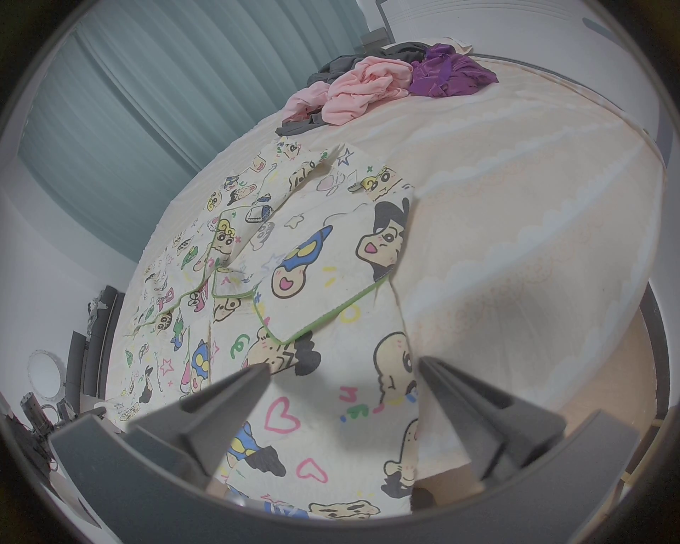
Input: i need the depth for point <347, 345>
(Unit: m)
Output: 0.089
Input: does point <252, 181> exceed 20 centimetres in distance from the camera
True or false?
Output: True.
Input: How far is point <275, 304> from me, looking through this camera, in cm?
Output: 11.1
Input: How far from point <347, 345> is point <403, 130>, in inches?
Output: 9.6
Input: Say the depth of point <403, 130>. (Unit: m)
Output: 0.184
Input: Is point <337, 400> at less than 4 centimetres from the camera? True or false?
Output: False.
